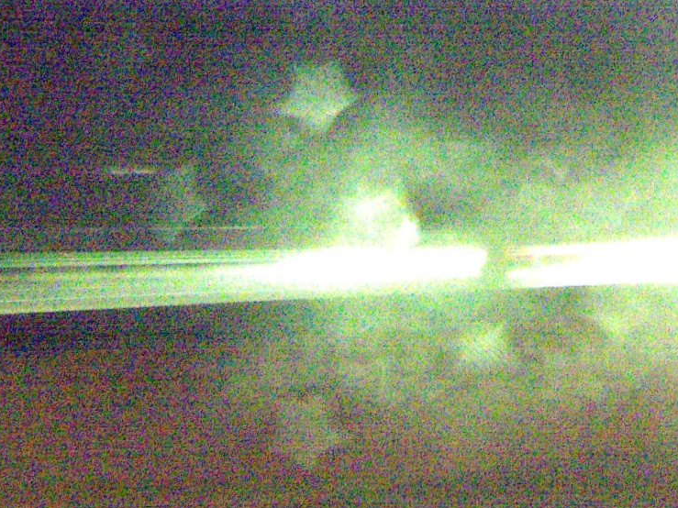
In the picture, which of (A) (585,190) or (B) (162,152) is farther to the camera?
(A) (585,190)

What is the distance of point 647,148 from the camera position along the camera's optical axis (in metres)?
49.3

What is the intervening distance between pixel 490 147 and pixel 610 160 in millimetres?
7110

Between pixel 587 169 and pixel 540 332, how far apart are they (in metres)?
38.0

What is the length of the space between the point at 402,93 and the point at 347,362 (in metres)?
31.6

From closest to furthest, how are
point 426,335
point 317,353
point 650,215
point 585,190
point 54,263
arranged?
point 317,353
point 426,335
point 54,263
point 585,190
point 650,215

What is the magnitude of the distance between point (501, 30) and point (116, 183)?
52.2ft

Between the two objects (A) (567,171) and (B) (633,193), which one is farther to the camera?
(B) (633,193)

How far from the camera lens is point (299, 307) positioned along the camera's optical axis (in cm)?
522

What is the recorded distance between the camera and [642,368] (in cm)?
431

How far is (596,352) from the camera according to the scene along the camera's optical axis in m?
4.19

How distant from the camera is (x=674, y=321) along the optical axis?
4.42m

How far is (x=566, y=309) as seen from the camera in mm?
4653

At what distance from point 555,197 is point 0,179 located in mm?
22642

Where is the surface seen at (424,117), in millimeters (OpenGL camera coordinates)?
(3291, 4982, -34032)

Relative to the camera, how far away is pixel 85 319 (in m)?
4.76

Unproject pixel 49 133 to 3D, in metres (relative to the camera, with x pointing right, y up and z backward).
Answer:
(-8.86, 3.60, -28.45)

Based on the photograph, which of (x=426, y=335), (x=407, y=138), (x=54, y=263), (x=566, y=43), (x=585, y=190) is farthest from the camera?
(x=585, y=190)

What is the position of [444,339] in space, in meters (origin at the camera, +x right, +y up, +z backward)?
(0.45, -0.35, -3.82)

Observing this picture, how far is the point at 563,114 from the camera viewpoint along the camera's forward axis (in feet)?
127

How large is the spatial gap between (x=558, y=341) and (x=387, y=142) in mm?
43747

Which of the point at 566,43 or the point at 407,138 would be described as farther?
the point at 407,138

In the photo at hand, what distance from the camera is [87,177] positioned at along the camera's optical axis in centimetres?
3803
